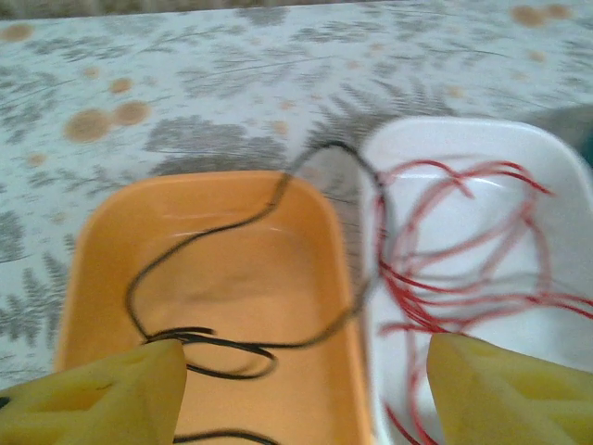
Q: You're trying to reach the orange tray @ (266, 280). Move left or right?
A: Left
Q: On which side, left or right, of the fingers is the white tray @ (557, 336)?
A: Right
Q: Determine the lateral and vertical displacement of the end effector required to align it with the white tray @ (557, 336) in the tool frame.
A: Right: 18.6 centimetres, then down: 11.6 centimetres
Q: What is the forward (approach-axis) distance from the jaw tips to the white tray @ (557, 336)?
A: 13.0 centimetres
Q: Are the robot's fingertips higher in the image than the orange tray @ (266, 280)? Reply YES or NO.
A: NO
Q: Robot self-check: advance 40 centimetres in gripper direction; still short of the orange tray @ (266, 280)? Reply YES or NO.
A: NO
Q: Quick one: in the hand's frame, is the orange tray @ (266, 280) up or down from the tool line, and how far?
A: Down: 8.8 centimetres
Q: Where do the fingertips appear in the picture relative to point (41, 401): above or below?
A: Above
